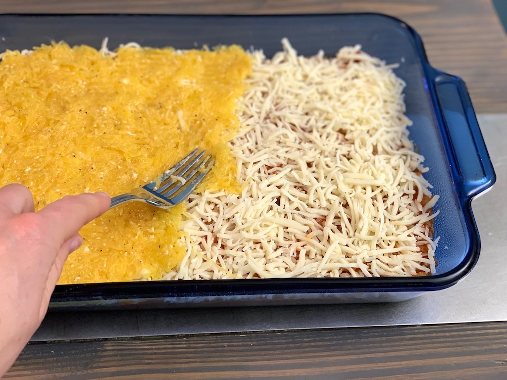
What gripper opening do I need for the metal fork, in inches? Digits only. 1.0
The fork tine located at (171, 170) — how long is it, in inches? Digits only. 1.9
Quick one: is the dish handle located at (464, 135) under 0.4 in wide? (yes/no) No.
